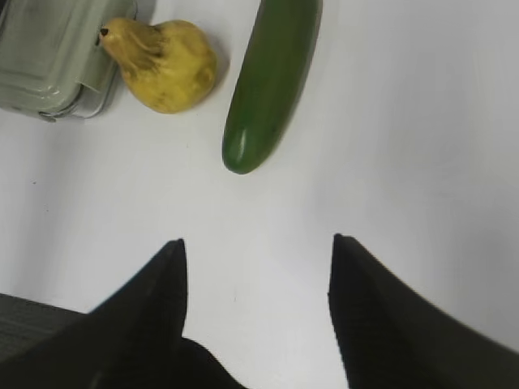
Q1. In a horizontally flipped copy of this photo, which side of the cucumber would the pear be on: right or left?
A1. Right.

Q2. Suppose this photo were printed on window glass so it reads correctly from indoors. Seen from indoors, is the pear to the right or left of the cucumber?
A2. Left.

